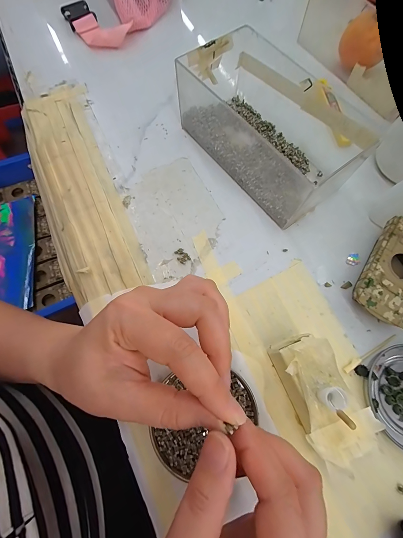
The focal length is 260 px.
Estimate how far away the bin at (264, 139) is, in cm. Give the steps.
Edges: (197, 47), (339, 188)
Physical size ≈ 20.1 cm
Size in pixels = √((339 - 197)² + (188 - 47)²) = 200 px
Distance from the camera = focal length × physical size / size in pixels = 260 × 20.1 / 200 = 26.1 cm
